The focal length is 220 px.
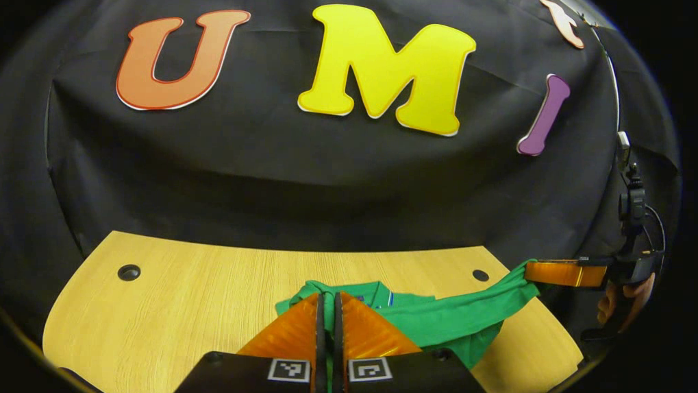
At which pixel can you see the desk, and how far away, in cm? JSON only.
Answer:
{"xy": [181, 303], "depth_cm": 25.5}

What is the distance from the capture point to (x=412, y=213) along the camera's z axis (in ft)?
1.619

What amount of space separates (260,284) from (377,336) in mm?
345

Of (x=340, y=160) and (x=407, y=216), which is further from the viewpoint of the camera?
(x=407, y=216)

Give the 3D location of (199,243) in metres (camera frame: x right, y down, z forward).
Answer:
(-0.348, 0.119, 0.417)

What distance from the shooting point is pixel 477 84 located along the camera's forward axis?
0.364m

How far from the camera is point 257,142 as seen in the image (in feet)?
1.171

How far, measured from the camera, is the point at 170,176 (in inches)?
13.21

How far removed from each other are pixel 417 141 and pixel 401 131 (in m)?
0.044

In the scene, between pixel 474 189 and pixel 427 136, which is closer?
pixel 427 136

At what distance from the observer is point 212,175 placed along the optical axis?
0.359 metres

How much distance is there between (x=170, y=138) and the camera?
303 mm

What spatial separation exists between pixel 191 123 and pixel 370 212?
0.418 meters

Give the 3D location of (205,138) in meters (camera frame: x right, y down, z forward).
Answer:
(-0.257, -0.127, 0.327)

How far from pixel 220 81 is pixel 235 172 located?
0.656ft

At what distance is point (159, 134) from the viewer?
29.0 centimetres

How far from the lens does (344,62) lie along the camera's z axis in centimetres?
32.5

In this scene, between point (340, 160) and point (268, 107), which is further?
point (340, 160)

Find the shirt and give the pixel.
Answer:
(442, 315)
